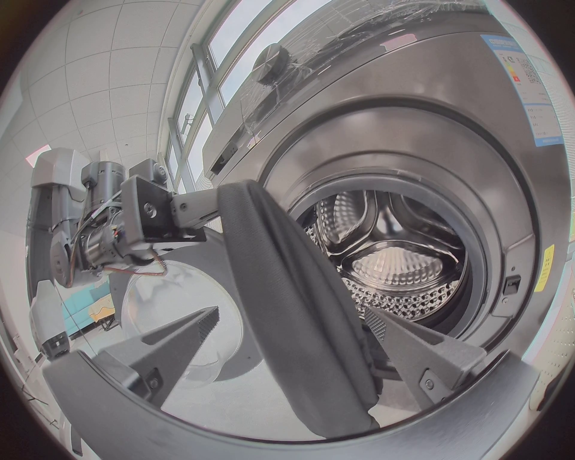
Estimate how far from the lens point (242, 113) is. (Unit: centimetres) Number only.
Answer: 20.1
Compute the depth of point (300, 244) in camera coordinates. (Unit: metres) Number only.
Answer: 0.124
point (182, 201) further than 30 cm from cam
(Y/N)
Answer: N
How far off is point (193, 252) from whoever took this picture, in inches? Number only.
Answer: 10.9
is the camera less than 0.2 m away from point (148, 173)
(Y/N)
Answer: Y
